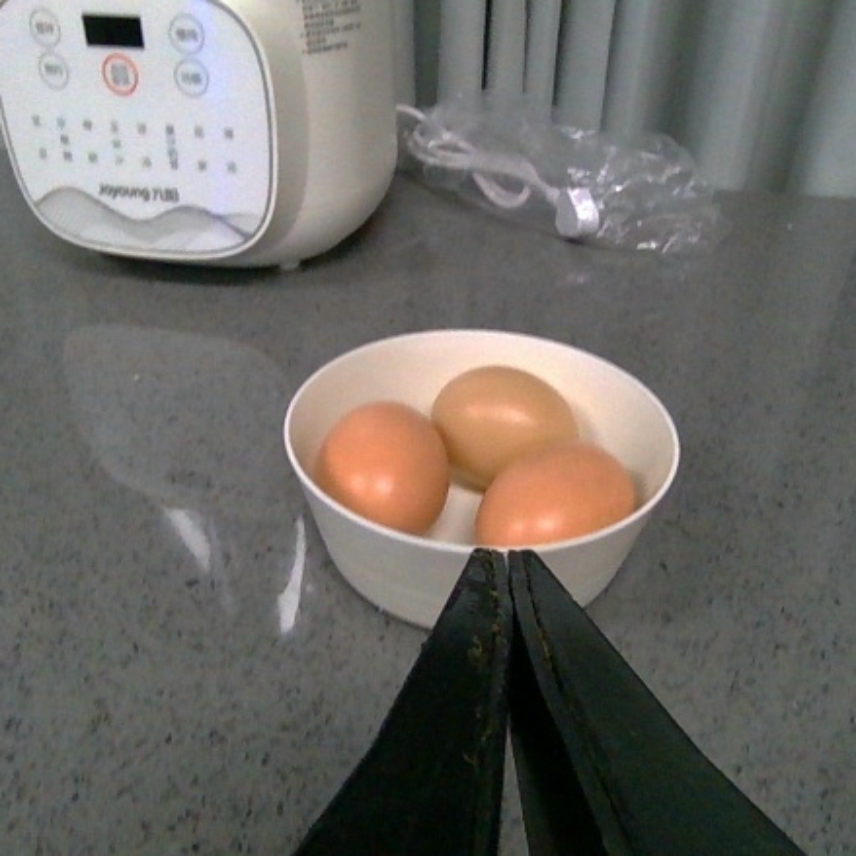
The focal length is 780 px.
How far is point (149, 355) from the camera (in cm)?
36.6
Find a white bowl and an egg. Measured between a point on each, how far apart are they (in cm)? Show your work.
White bowl: pixel (402, 572), depth ≈ 20.3 cm
Egg: pixel (566, 490), depth ≈ 21.5 cm
Offset in the image plane ≈ 4.9 cm
Depth offset = 21.5 - 20.3 = 1.2 cm
Total distance = √(offset in the image plane² + depth offset²) = √(4.9² + 1.2²) = 5.0 cm
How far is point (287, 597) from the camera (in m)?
0.24
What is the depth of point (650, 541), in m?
0.26
